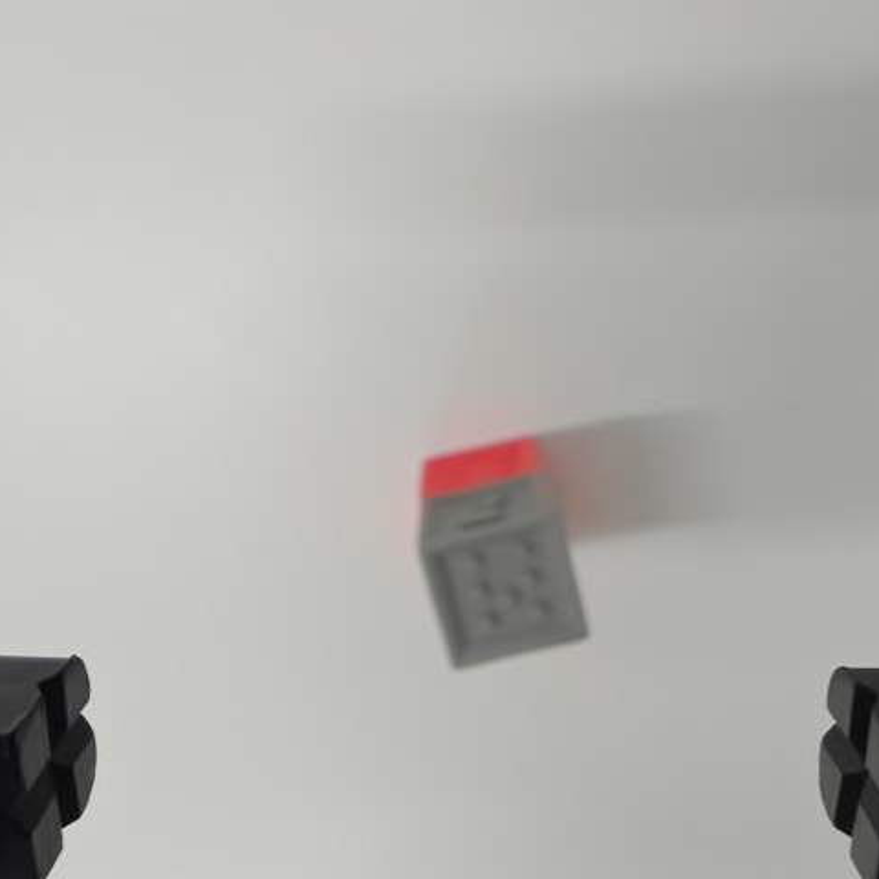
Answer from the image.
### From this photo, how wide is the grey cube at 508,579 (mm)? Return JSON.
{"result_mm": 52}

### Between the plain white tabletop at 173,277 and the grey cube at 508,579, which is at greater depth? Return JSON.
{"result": "plain white tabletop"}

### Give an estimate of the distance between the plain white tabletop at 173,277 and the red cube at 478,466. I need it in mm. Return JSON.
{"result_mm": 162}

